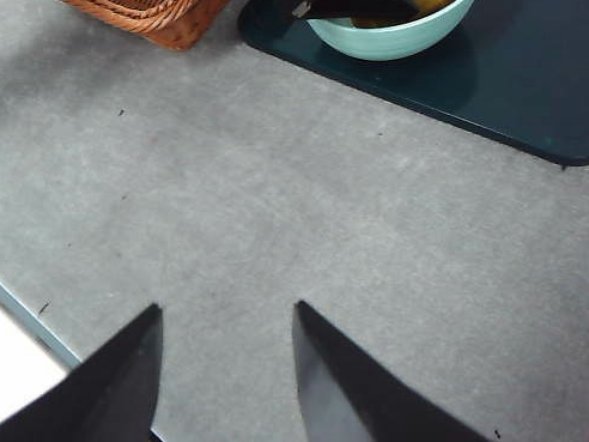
Input: Using the camera on my hand, how far up or down is the dark tray seen at column 511, row 78 from where I point?
Output: Up 1.6 centimetres.
Input: Does the TCP fall short of the dark tray seen at column 511, row 78 after 50 centimetres along its heading? Return a boolean.
Output: False
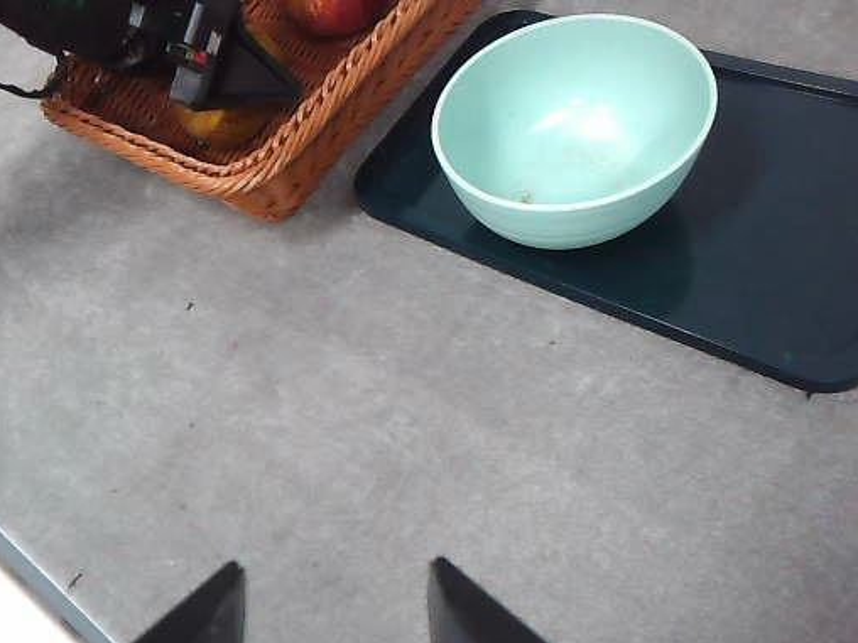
Input: Using the camera on my hand, how far up or down is the bowl seen at column 573, row 125 from where I point?
Output: Up 6.3 centimetres.
Input: Does the TCP fall short of the bowl seen at column 573, row 125 after 17 centimetres along its heading? Return a boolean.
Output: True
